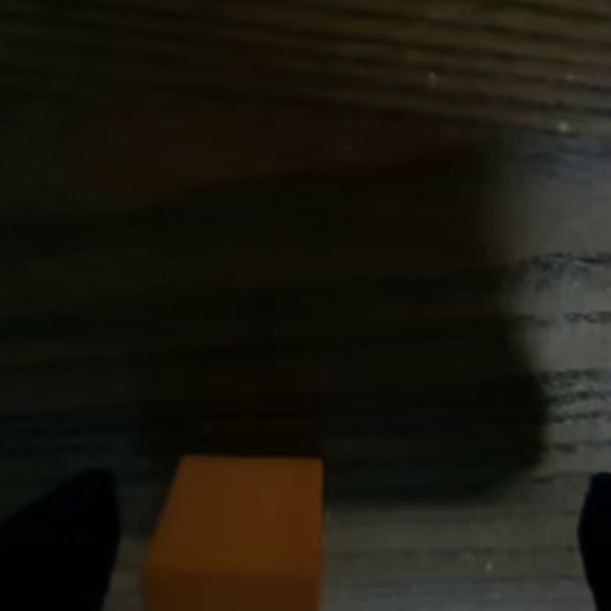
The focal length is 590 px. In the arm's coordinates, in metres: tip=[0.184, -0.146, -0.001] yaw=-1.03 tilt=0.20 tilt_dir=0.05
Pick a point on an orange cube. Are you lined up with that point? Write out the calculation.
Orange cube: at (236, 535)
Where the gripper would land: (342, 507)
Gap right in the picture ≈ -0.016 m
Gap up in the picture ≈ 0.000 m
Picture right, in the arm's axes = (cos(yaw), sin(yaw)) = (cos(-1.03), sin(-1.03)) = (0.515, -0.857)
Picture up, in the arm's axes = (-sin(yaw), cos(yaw)) = (0.857, 0.515)
Move = gap right × picture right + gap up × picture up = -0.016 × (0.515, -0.857) + 0.000 × (0.857, 0.515) = (-0.008, 0.014) m
Goal = tip + move = (0.184, -0.146) + (-0.008, 0.014) = (0.176, -0.132) m
Distance to move = √((-0.008)² + 0.014²) = 0.016 m
Lined up (within 0.02 m)? 0.016 < 0.02, so yes
